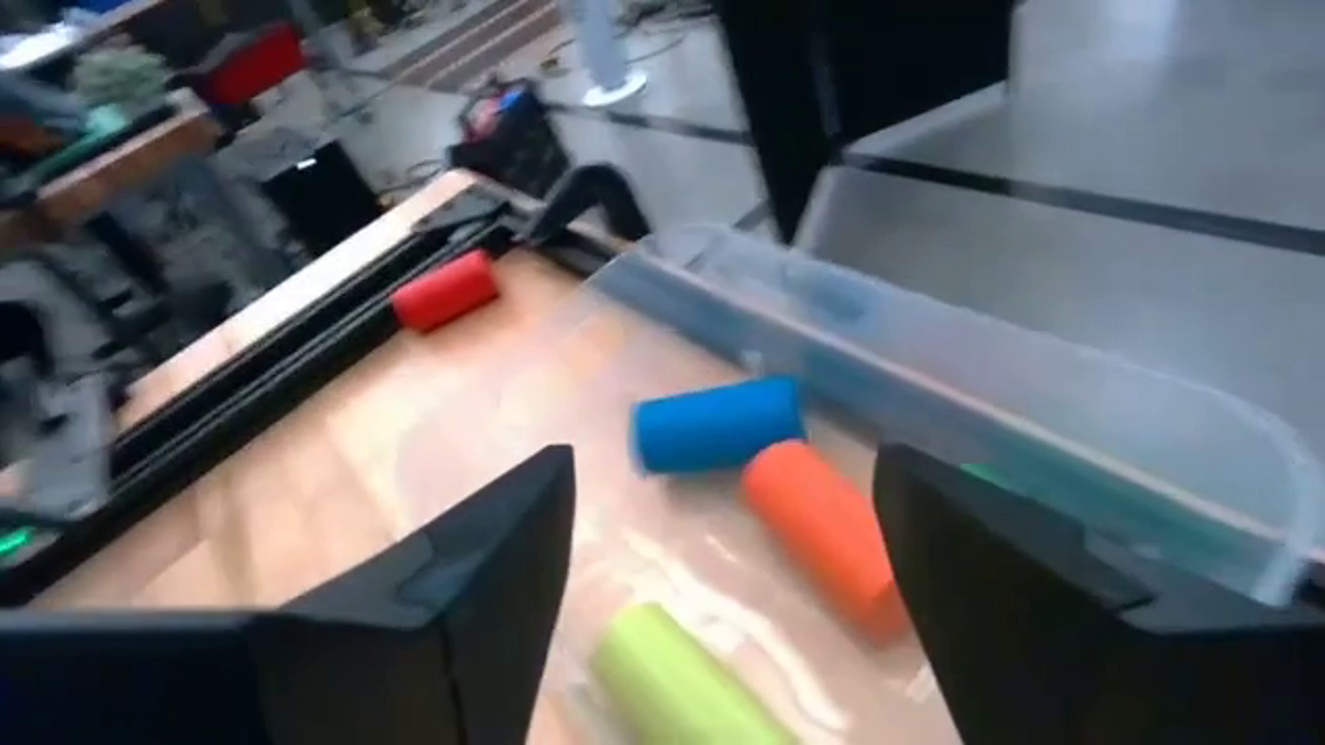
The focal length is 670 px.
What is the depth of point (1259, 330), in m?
1.159
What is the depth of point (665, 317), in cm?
34.0
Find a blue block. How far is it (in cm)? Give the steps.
Position in the image: (713, 423)
Opposite edges: (632, 444), (801, 413)
Size in pixels = √((801 - 632)² + (444 - 413)²) = 172 px
Physical size ≈ 6.3 cm
Distance = focal length · physical size / size in pixels = 670 · 6.3 / 172 = 24.5 cm
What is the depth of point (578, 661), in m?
0.231
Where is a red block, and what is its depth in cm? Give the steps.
Position in the image: (448, 290)
Opposite edges: (396, 317), (490, 270)
Size in pixels = √((490 - 396)² + (317 - 270)²) = 105 px
Physical size ≈ 6.4 cm
Distance = focal length · physical size / size in pixels = 670 · 6.4 / 105 = 40.8 cm
